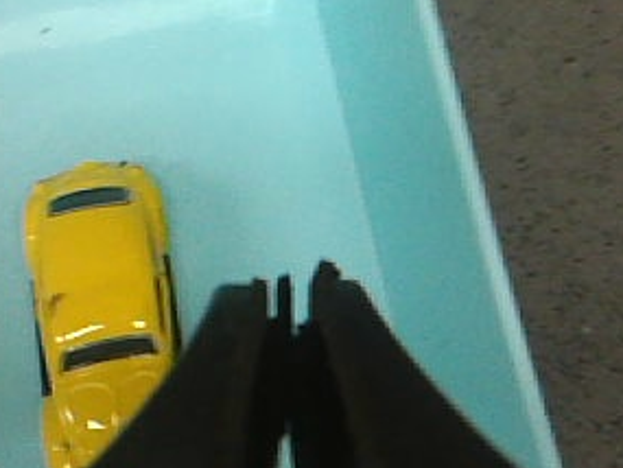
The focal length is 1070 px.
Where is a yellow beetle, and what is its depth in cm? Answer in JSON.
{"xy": [97, 219], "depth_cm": 33.9}
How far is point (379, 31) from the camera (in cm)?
34.3
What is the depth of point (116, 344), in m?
0.33
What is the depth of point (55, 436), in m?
0.33
